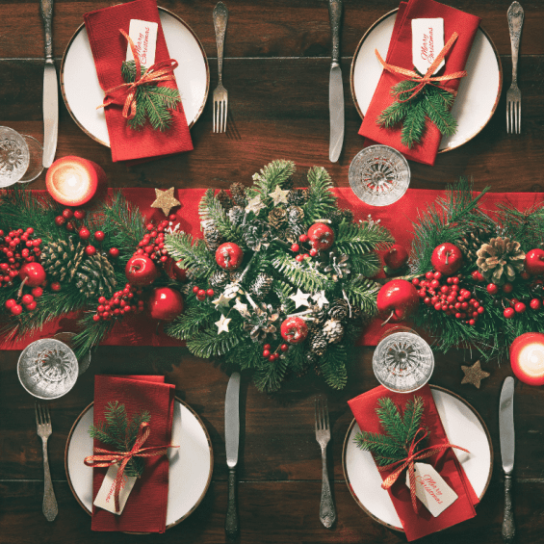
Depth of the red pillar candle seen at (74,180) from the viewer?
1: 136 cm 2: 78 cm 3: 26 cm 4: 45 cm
2

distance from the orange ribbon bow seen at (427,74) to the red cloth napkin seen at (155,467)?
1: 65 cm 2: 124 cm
1

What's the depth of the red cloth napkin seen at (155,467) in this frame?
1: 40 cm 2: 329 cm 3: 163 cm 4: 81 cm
4

